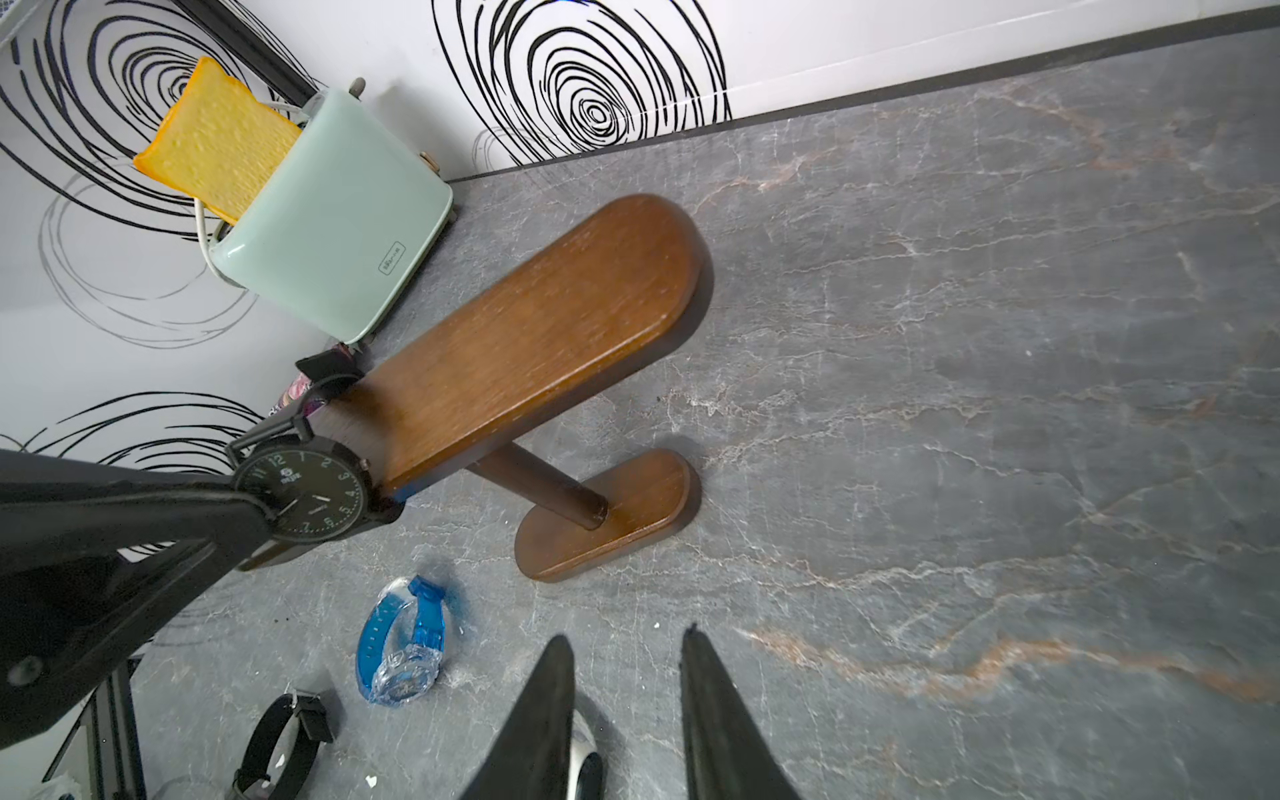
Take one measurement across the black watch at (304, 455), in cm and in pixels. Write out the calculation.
Physical span ≈ 4.6 cm
Edge pixels: (289, 405), (331, 538)
Apparent span = √((331 − 289)² + (538 − 405)²) = 139 px
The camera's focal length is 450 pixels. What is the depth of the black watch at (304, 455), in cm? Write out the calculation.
Depth = focal length × physical span ÷ apparent span = 450 × 4.6 ÷ 139 = 14.9 cm
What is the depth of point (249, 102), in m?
0.423
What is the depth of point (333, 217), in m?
0.479
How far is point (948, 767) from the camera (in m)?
0.165
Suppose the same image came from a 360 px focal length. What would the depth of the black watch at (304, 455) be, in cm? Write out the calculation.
Depth = focal length × physical span ÷ apparent span = 360 × 4.6 ÷ 139 = 11.9 cm
